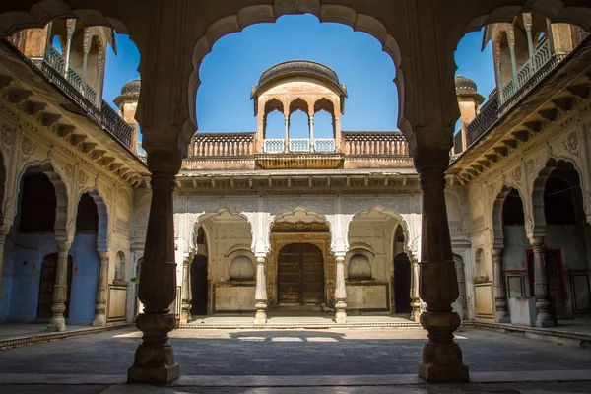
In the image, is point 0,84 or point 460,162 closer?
point 0,84

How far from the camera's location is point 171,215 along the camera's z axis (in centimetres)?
478

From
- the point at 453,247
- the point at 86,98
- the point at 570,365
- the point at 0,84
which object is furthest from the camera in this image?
the point at 453,247

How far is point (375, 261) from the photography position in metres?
18.3

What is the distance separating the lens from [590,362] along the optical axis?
21.4 feet

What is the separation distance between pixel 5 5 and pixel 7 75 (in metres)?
3.53

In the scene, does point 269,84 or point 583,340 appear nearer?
point 583,340

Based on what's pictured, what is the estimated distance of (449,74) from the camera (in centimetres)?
489

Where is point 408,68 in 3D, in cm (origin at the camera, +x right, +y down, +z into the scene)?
(114, -130, 498)

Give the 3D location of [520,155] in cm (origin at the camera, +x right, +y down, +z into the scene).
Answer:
(511, -95, 1117)

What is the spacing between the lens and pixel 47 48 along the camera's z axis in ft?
33.0

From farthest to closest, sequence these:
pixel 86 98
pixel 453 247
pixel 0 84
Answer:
pixel 453 247
pixel 86 98
pixel 0 84

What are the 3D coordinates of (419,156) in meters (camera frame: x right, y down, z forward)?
(1.20, -0.40, 4.79)

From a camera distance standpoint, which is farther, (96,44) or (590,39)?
(96,44)

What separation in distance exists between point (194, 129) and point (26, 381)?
2.80 m

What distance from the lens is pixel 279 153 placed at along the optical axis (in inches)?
591

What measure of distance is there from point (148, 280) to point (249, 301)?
46.0 feet

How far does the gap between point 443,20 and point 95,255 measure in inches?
454

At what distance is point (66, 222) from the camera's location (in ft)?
36.5

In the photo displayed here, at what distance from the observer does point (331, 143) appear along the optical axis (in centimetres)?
1530

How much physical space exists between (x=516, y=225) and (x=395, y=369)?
9.46 m

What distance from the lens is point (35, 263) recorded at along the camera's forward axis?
44.0ft

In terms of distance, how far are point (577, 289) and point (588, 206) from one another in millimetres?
6234
